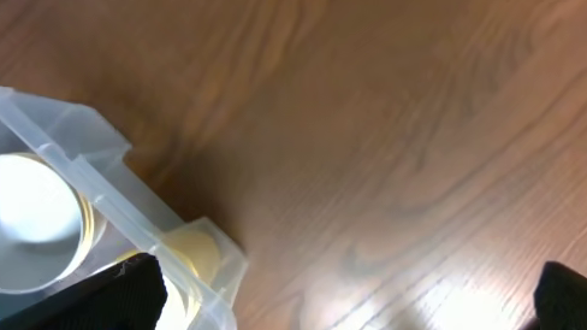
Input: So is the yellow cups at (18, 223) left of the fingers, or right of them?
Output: left
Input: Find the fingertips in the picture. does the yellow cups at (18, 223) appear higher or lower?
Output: higher
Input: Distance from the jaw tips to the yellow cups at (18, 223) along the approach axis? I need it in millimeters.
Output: about 234 mm
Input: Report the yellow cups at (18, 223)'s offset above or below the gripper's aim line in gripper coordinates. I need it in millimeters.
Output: down 149 mm
